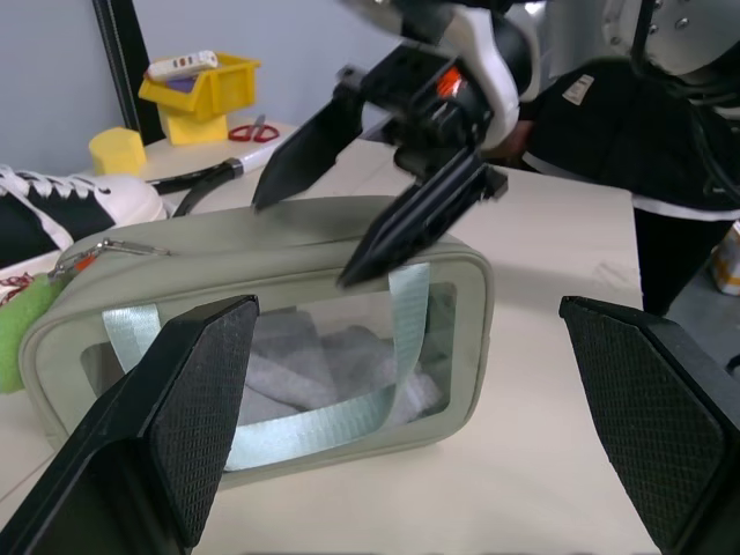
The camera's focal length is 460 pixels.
Q: Give me the depth of the point at (254, 281).
A: roughly 8.6 inches
Q: Give me the depth of the point at (20, 482).
A: roughly 11.6 inches
Q: Give me the depth of the sneaker at (65, 213).
A: roughly 17.1 inches
Q: Give me the depth of the point at (67, 347).
A: roughly 8.3 inches
Q: Give me the depth of the point at (608, 383).
A: roughly 3.3 inches
